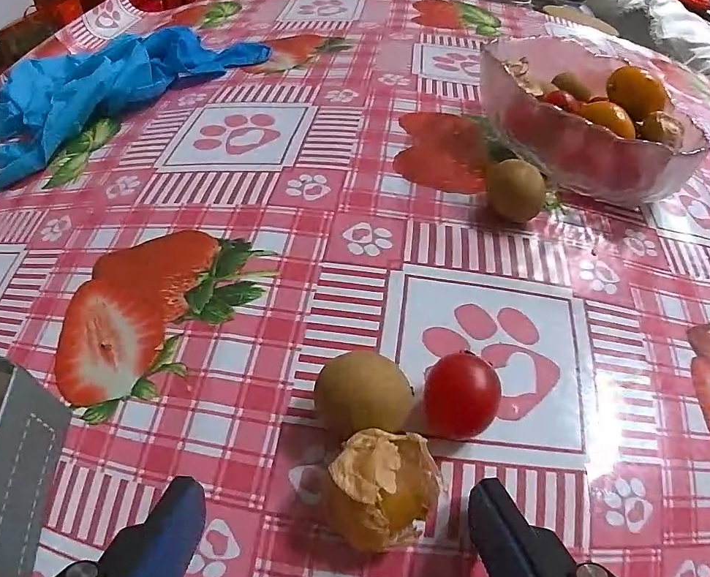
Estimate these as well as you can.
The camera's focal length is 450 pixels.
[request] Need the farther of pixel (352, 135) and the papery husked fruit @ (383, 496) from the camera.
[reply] Pixel (352, 135), I'd say.
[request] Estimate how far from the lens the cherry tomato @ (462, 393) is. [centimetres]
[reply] Roughly 11.8 centimetres from the viewpoint.
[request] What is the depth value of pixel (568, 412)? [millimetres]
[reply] Close to 132 millimetres.
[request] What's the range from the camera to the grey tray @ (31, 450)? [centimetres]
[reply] Its depth is about 10.5 centimetres.
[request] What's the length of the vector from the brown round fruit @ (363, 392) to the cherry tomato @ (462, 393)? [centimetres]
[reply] The distance is about 2.7 centimetres.
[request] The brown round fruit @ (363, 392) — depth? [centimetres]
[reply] The brown round fruit @ (363, 392) sits about 11.5 centimetres away.
